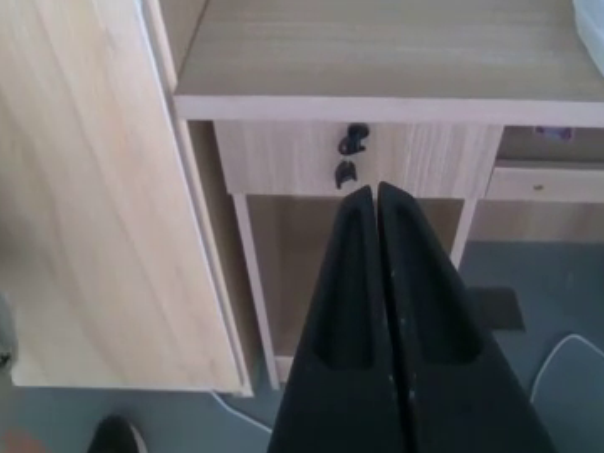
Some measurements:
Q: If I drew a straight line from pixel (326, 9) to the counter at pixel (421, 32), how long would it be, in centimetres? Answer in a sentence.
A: In the real scene, pixel (326, 9) and the counter at pixel (421, 32) are separated by 11.8 cm, point to point.
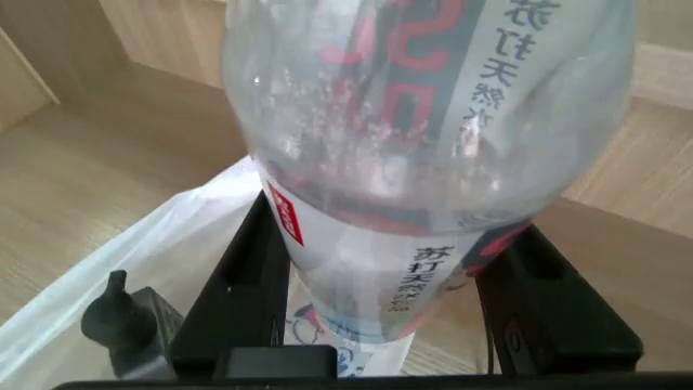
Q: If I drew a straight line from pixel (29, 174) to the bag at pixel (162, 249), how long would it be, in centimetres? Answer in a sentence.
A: In the real scene, pixel (29, 174) and the bag at pixel (162, 249) are separated by 40.4 cm, point to point.
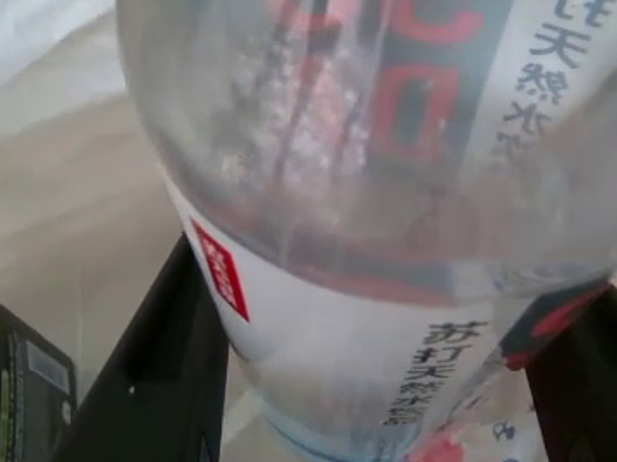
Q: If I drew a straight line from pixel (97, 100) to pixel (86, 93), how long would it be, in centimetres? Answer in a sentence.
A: In the real scene, pixel (97, 100) and pixel (86, 93) are separated by 0.9 cm, point to point.
